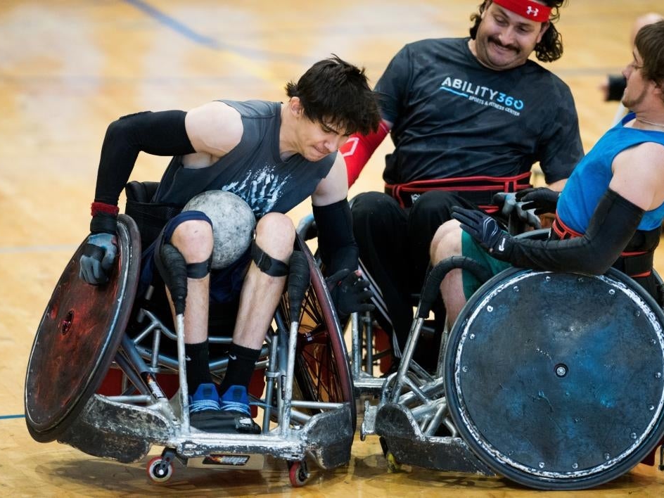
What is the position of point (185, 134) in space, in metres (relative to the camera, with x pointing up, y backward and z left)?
(0.32, -6.95, 0.41)

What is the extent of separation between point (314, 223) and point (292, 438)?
165cm

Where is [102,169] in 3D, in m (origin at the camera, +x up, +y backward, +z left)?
(0.22, -7.10, 0.65)

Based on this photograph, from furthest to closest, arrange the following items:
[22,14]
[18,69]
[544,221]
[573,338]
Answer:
[22,14] → [18,69] → [544,221] → [573,338]

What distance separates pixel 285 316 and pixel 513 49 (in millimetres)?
1836

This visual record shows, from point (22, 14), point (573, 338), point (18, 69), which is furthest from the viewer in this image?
point (22, 14)

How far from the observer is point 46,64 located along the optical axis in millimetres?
19901

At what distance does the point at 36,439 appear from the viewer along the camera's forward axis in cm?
689

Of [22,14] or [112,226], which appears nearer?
[112,226]

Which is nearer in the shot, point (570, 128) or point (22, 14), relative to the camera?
point (570, 128)

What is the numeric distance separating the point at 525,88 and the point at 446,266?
1.86 m

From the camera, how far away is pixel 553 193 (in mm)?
7646

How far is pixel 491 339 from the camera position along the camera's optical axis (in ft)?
22.3

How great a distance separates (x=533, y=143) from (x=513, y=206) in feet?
4.09

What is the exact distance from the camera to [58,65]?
65.2 ft

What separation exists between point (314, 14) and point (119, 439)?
60.4 ft

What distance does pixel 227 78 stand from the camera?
19254 mm

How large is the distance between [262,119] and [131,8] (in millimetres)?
17828

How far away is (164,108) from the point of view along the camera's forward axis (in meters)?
17.0

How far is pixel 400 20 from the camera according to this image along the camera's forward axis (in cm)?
2431

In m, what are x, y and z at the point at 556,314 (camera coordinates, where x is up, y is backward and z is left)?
(-0.18, -6.79, -0.61)

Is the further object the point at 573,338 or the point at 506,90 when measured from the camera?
the point at 506,90

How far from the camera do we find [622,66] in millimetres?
20068
